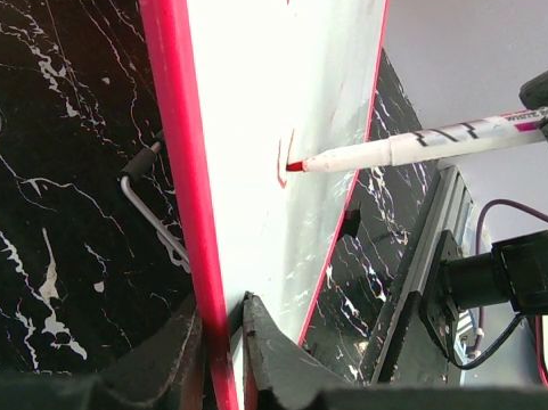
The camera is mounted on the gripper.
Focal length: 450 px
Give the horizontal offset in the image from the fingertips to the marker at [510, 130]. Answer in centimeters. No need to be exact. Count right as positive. 9
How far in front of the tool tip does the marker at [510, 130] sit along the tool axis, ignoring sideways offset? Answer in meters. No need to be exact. 0.03
